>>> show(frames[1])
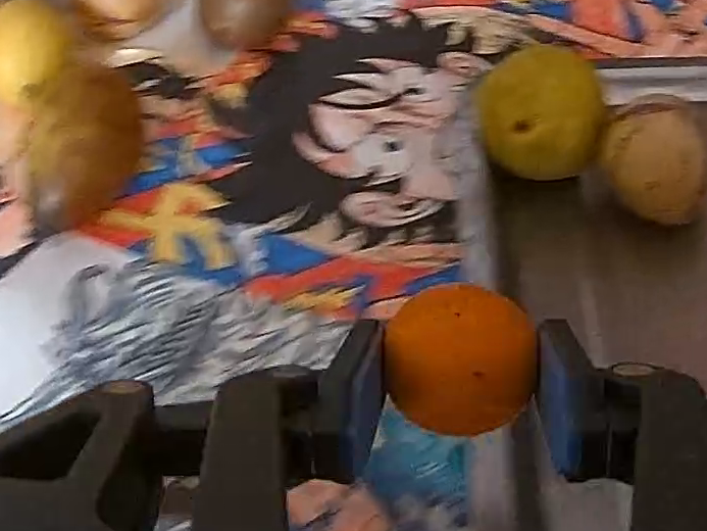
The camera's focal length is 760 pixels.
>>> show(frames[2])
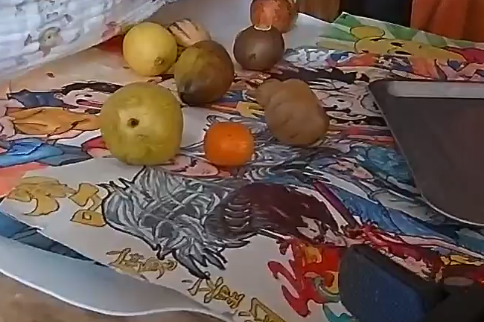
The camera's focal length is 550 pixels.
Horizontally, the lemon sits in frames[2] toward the left.
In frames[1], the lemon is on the right.
